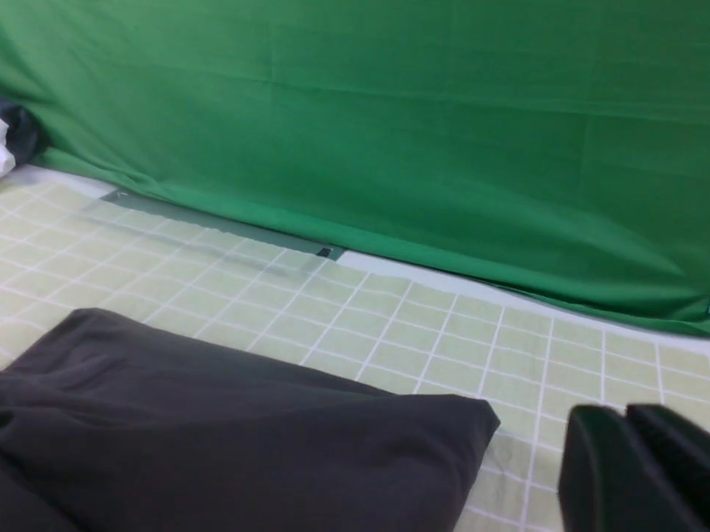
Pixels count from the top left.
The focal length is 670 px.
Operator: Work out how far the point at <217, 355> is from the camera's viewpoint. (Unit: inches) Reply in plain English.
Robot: The distance from the camera to the point at <217, 355> is 21.6 inches.
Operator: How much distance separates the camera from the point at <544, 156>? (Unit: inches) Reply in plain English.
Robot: Judging by eye, the point at <544, 156> is 25.3 inches from the camera.
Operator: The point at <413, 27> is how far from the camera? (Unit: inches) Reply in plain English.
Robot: From where the picture was taken, the point at <413, 27> is about 24.8 inches away.
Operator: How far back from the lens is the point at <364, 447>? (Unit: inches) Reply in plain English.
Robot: The distance between the lens and the point at <364, 447> is 15.7 inches.
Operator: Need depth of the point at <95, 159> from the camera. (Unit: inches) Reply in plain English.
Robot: Along the camera's viewing axis, the point at <95, 159> is 33.8 inches out.
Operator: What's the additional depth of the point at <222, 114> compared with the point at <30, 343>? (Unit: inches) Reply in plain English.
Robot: From the viewpoint, the point at <222, 114> is farther than the point at <30, 343> by approximately 8.2 inches.
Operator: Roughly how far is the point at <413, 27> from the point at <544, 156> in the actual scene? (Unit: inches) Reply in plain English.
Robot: The distance from the point at <413, 27> to the point at <544, 156> is 6.8 inches.
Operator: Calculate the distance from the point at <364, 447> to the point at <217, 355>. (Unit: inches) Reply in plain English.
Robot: The 3D distance between the point at <364, 447> and the point at <217, 355> comes to 7.6 inches.
